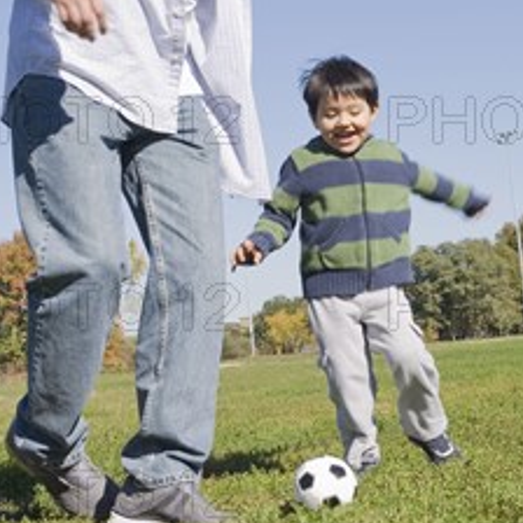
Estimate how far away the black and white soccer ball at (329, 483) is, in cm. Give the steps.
Edges: (294, 483), (357, 483)
True span ≈ 24.9 cm
Span in pixels = 357 − 294 = 63 px
Focal length ≈ 1340 px
Distance from the camera = focal length × true span / span in pixels = 1340 × 24.9 / 63 = 529.6 cm
